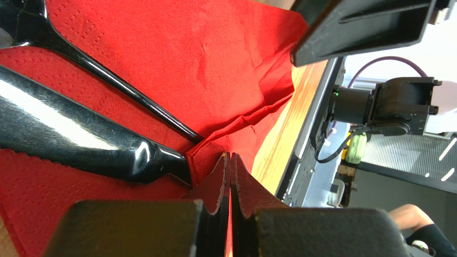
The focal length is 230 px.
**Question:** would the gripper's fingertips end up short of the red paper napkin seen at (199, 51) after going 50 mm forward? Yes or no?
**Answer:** no

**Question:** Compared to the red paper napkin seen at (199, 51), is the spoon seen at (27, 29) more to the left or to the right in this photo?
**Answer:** left

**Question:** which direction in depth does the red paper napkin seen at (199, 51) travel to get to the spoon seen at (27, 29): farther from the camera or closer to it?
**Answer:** closer

